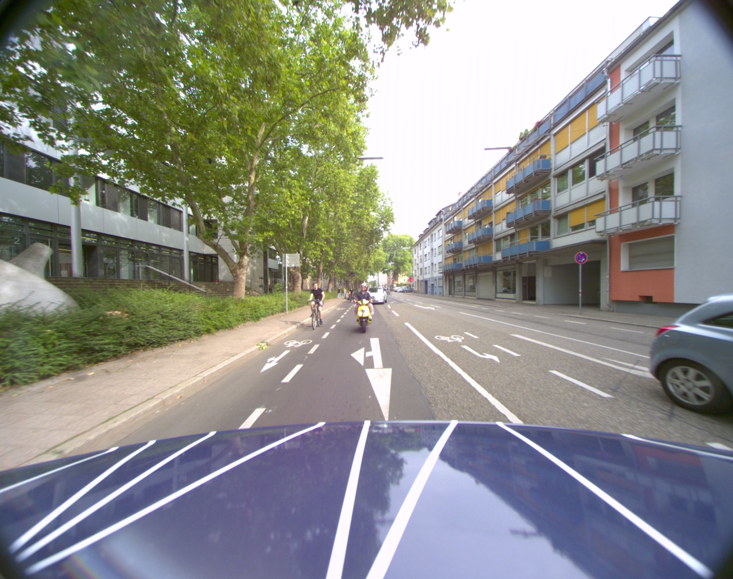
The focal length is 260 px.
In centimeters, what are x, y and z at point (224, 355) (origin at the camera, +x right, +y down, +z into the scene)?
(-355, 157, 635)

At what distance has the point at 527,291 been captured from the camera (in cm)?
2125

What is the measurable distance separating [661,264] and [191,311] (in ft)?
59.4

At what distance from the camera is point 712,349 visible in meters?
2.70

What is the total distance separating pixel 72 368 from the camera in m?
4.36

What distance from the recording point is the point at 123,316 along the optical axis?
565 centimetres

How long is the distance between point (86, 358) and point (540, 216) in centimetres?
2289

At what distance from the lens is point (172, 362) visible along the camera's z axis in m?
5.74

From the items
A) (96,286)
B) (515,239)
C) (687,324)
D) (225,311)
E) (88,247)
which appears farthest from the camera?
(515,239)

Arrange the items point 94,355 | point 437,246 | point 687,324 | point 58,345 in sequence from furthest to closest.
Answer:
point 437,246
point 94,355
point 58,345
point 687,324

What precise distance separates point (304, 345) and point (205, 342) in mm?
2926

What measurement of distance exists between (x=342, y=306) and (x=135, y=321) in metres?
19.0

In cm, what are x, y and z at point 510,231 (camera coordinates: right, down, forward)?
(1232, -523, 2218)

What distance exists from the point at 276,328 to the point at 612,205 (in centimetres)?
1722

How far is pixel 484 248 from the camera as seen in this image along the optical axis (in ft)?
91.1

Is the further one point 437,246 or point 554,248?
point 437,246

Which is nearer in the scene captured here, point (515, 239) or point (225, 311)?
point (225, 311)

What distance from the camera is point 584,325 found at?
9.98 meters

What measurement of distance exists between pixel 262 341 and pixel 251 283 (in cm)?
2311

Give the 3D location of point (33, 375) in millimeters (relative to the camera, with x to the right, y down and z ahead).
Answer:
(-4900, 1221, 3768)

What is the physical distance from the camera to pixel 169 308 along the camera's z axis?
7.17 m

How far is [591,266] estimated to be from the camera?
18.8 m

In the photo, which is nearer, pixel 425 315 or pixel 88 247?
pixel 425 315
